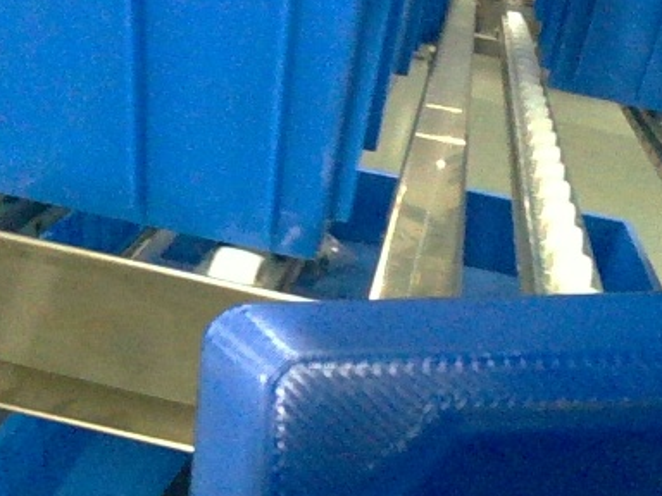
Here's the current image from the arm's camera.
How far into the scene is the spot at pixel x=643, y=402, counting from the camera?
[A] 3.7 inches
[B] 2.5 inches
[B]
Is it the case that the spot at pixel x=264, y=369 lies farther from the camera than the spot at pixel x=181, y=121?
[A] No
[B] Yes
[A]
the depth at the spot at pixel x=118, y=152?
[A] 12.8 inches
[B] 8.4 inches
[A]
Which one is farther, camera-wise: the spot at pixel x=52, y=83 or the spot at pixel x=324, y=402?
[A] the spot at pixel x=324, y=402
[B] the spot at pixel x=52, y=83
[B]
What's the distance from my viewpoint to the spot at pixel x=306, y=228?
[A] 8.6 inches
[B] 5.8 inches
[C] 12.8 inches
[C]
How far apart are the spot at pixel x=52, y=83 and the spot at pixel x=118, y=152 in real space, point to point?
[A] 0.6 inches
[B] 0.3 inches
[C] 1.0 inches
[D] 1.6 inches
[D]
